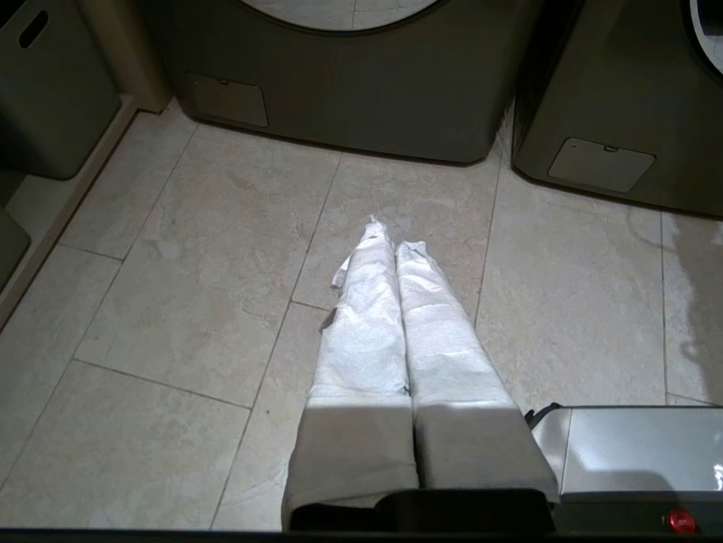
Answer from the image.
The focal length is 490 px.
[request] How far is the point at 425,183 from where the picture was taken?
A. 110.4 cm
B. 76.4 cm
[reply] A.
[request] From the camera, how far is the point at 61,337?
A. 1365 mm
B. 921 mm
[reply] B.
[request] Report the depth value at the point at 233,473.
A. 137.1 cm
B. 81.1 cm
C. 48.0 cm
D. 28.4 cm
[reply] B.
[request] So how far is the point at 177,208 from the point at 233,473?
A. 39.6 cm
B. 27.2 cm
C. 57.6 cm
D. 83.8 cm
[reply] C.
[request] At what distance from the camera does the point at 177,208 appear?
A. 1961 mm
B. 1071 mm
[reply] B.
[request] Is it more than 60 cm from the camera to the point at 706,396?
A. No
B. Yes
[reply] B.
